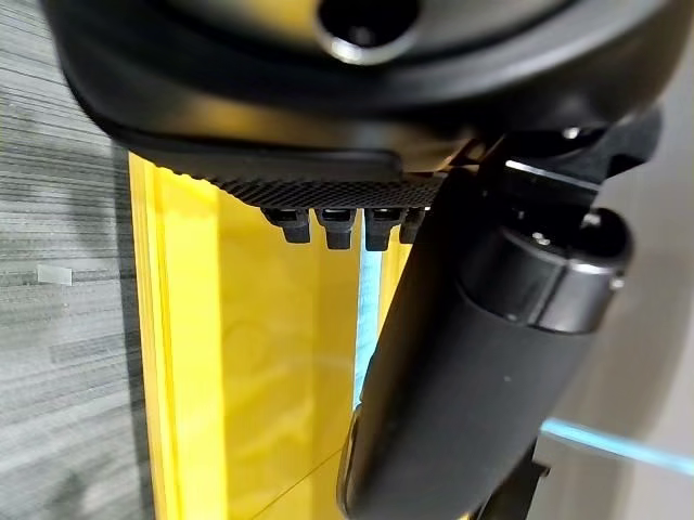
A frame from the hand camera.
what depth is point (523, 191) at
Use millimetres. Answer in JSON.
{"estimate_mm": 57}
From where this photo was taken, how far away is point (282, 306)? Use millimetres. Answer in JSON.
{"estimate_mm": 541}
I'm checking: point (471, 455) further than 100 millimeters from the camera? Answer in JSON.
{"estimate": false}
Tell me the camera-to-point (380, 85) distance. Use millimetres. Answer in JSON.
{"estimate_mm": 46}
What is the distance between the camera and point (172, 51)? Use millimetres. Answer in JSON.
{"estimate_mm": 43}
